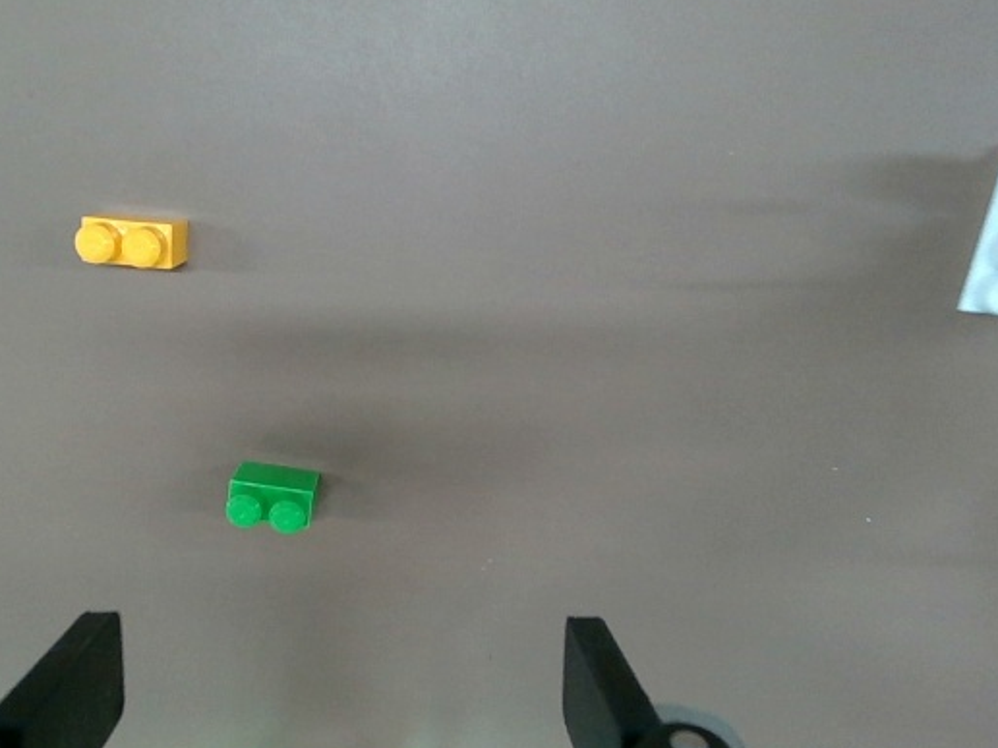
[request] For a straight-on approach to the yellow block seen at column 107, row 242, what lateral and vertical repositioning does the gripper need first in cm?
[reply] Left by 18.2 cm, up by 10.3 cm.
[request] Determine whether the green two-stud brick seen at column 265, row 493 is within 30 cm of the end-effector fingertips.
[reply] No.
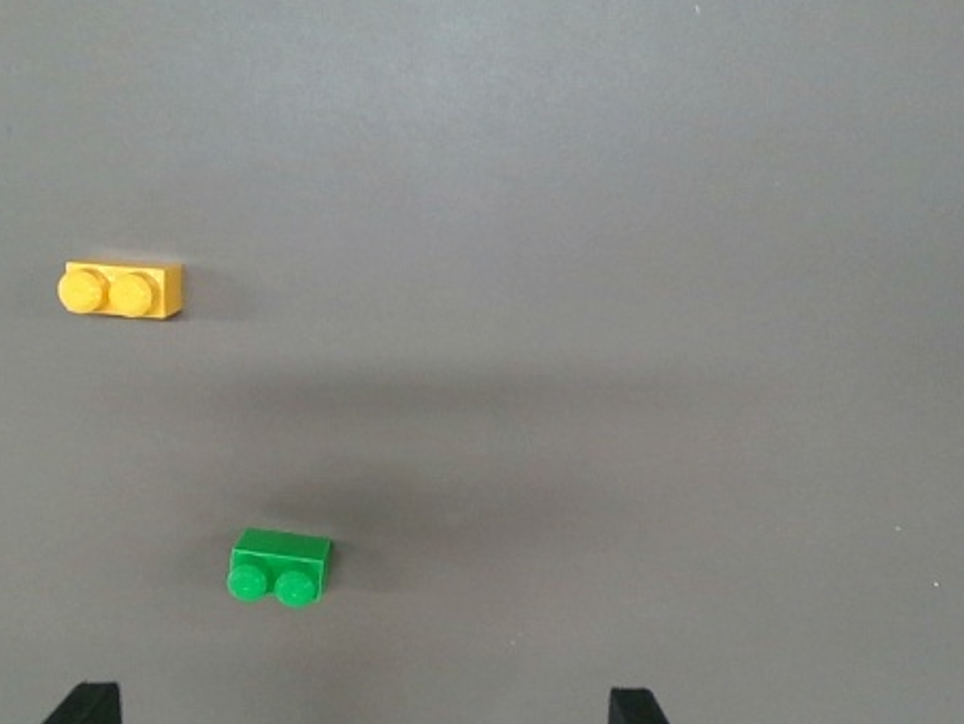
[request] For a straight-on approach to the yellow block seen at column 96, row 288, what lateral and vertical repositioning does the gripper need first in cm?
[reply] Left by 18.8 cm, up by 9.6 cm.
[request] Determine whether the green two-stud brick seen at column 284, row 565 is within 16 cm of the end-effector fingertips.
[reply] No.
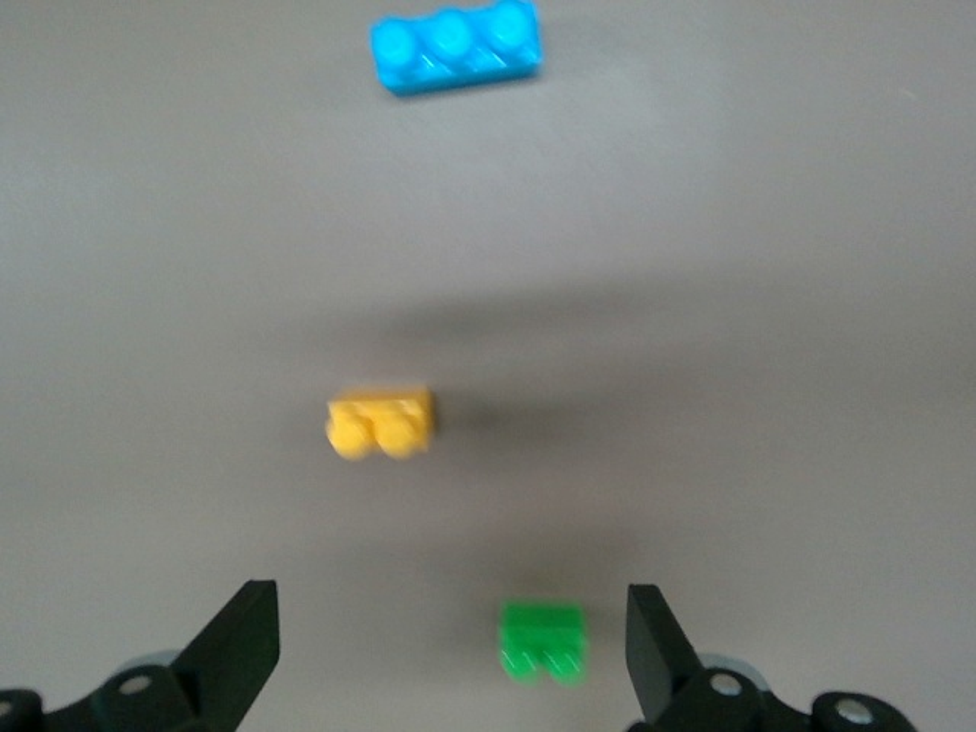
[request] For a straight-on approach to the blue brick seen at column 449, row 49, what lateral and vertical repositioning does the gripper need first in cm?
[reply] Left by 1.4 cm, up by 22.4 cm.
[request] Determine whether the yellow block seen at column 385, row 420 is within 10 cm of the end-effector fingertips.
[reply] No.
